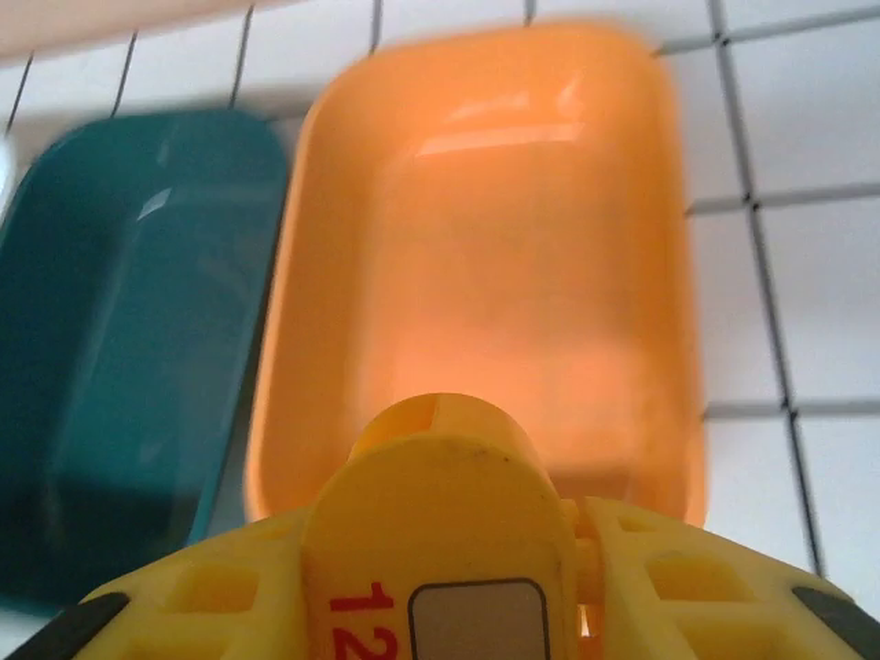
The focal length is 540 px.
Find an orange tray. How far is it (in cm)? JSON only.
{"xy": [484, 234], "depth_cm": 28.3}
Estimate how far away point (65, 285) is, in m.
0.309
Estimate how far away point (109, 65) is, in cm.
40.4
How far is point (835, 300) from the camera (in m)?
0.236
